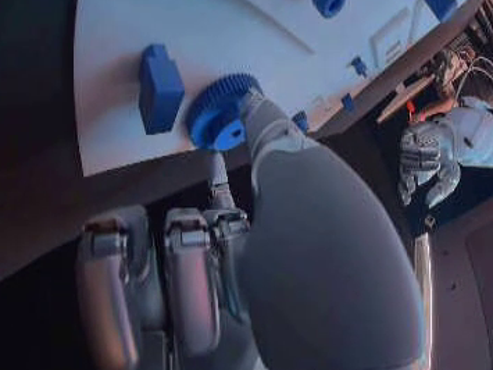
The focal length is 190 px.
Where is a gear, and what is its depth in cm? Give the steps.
Pixel: (224, 110)
Edge pixels: (208, 149), (232, 75)
Size in the image = sqrt((232 - 208)^2 + (149 - 75)^2) = 78 px
Real size: about 4.6 cm
Distance from the camera = focal length * real size / size in the image = 190 * 4.6 / 78 = 11.2 cm
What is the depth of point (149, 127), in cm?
6.5
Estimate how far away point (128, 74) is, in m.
0.06
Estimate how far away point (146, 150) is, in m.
0.12
